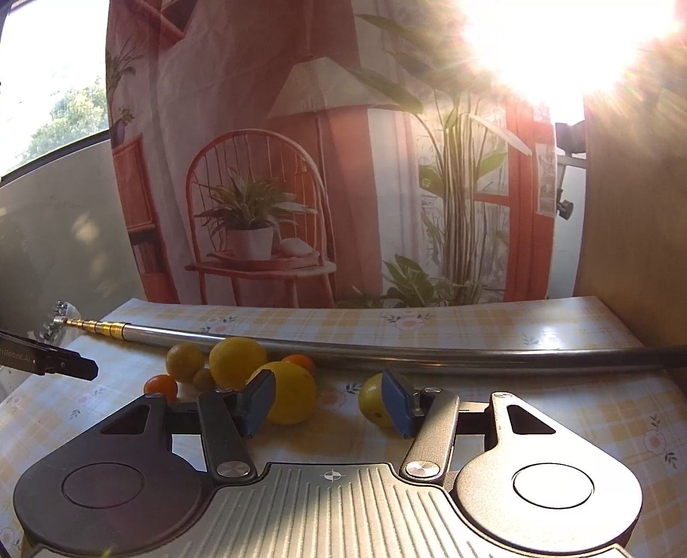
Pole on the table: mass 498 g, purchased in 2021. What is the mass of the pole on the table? 498 g
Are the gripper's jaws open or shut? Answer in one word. Open
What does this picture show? A robot gripper faces a sunlit table with a checked floral cloth, some yellow and orange fruit and a long metal pole, in front of a printed backdrop of a chair and plants.
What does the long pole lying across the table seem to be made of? It seems to be made of shiny metal.
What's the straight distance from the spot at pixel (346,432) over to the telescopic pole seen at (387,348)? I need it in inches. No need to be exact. Roughly 4 inches
